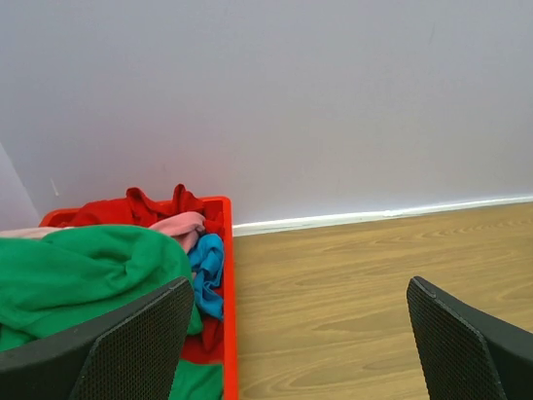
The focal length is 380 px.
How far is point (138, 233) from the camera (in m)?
0.43
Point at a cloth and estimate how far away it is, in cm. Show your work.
Position in the image: (206, 257)
Edges: (206, 235), (206, 312)
Span in the image = 312 - 235 = 77 px
Physical span: about 10.8 cm
Distance = focal length * physical span / span in the image = 380 * 10.8 / 77 = 53.3 cm
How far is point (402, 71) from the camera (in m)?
0.60
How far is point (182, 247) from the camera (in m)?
0.47
